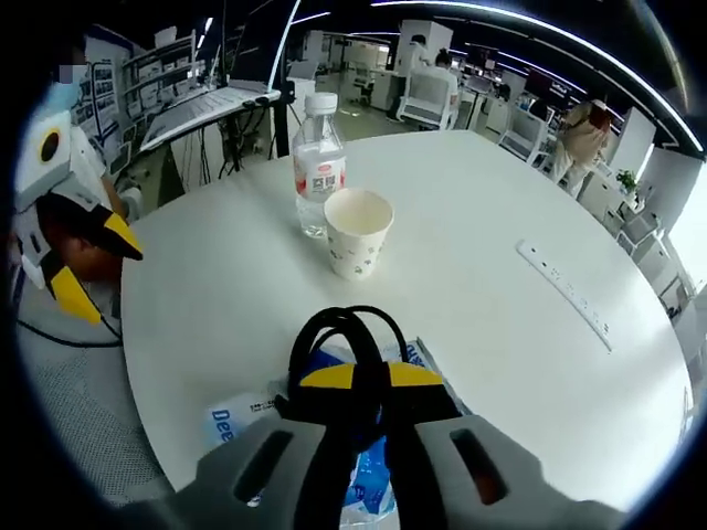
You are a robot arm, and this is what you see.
Find the difference in distance from the camera, the spot at pixel <335, 245> versus the spot at pixel <331, 374>. Answer in centimeters. -> 13.5
Find the difference in distance from the camera, the spot at pixel <424, 120> versus the spot at pixel <231, 195>. Answer in centimeters. -> 156.7
Find the difference in distance from the camera, the spot at pixel <496, 78> versus the spot at pixel <400, 136>. Answer in centimeters. -> 158.4
In this picture, how far from the camera is the spot at pixel <196, 256> in centimeters? -> 25.6
How far is the spot at pixel <424, 120> away from the spot at pixel <496, 78> in centimeters? -> 184.7
